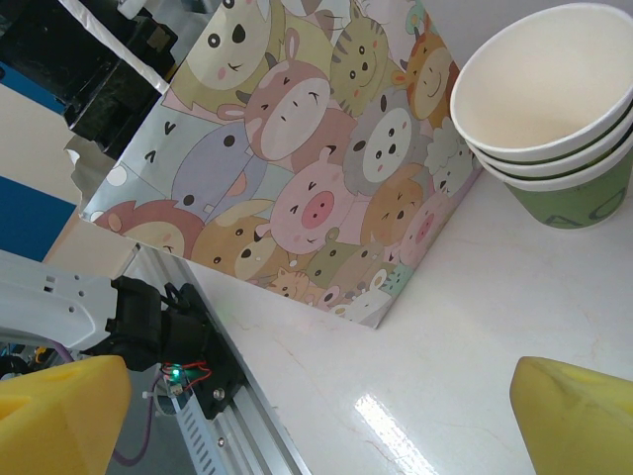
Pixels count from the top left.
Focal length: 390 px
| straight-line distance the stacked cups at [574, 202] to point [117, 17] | 0.270 m. |
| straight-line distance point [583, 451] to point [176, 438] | 0.515 m. |
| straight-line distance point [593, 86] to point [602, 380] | 0.193 m. |
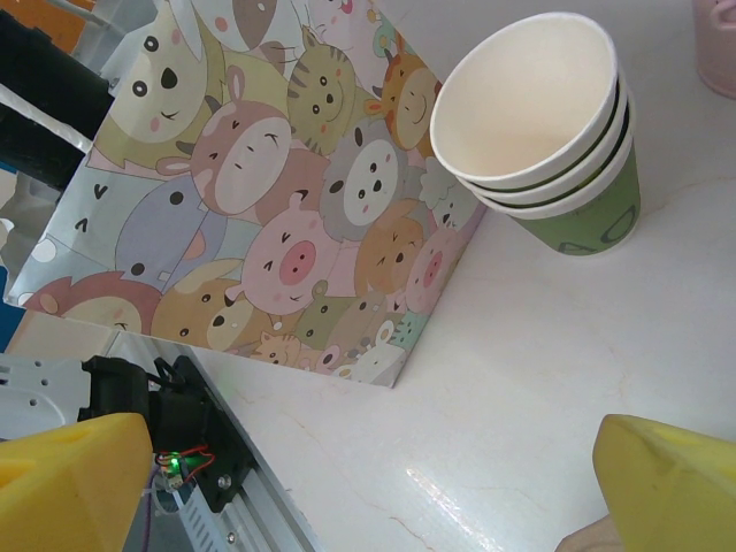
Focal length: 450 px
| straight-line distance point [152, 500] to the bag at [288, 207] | 0.465 m. |
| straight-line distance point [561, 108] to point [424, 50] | 0.281 m. |
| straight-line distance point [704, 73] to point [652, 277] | 0.137 m. |
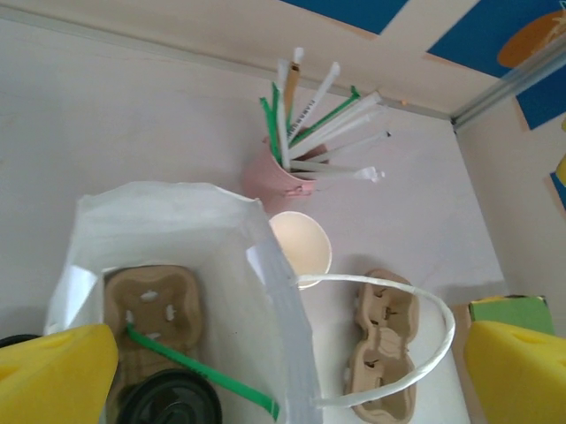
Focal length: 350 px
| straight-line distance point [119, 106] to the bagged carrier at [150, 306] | 0.295 m. |
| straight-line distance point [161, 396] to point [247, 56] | 0.582 m. |
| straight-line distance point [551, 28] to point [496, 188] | 0.352 m. |
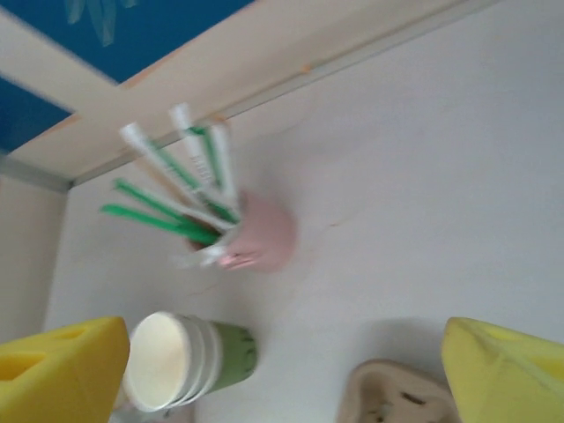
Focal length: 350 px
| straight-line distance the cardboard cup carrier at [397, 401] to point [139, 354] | 0.257 m. |
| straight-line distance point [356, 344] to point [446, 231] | 0.156 m. |
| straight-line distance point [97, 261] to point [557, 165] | 0.731 m. |
